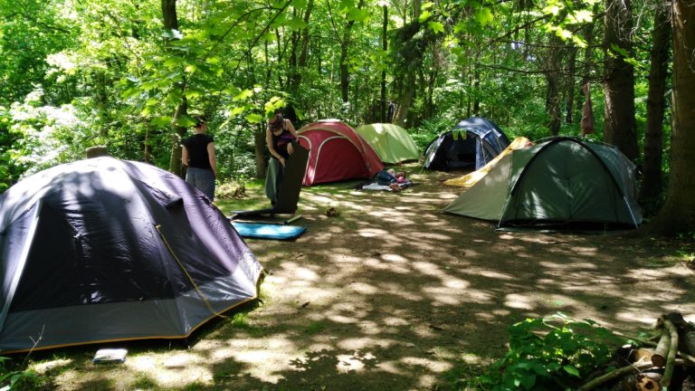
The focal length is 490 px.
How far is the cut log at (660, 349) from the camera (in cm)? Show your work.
Endpoints: (667, 330), (656, 366)
Physical size ≈ 19.9 cm
Apparent size = √((667 - 656)² + (366 - 330)²) = 38 px
Depth = focal length × physical size / apparent size = 490 × 19.9 / 38 = 256.6 cm
